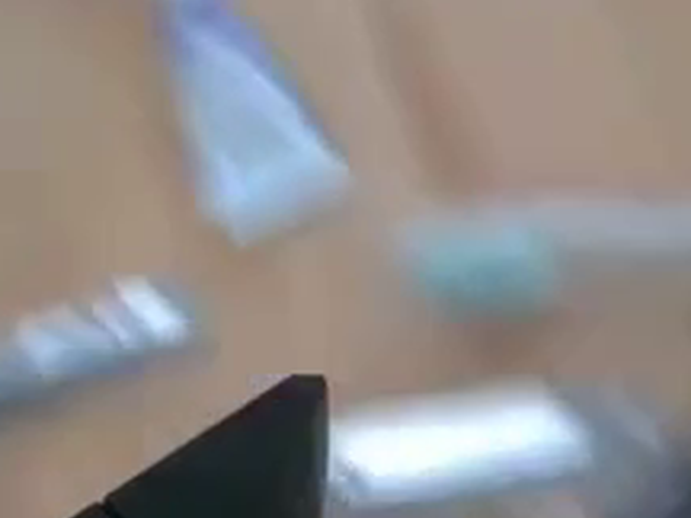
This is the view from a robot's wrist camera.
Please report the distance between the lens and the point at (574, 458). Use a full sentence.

The point at (574, 458) has a depth from the camera of 209 millimeters.

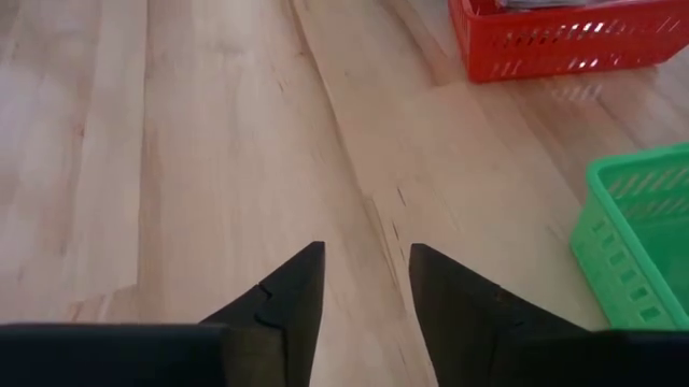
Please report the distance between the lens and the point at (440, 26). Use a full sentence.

The point at (440, 26) has a depth from the camera of 275 millimeters.

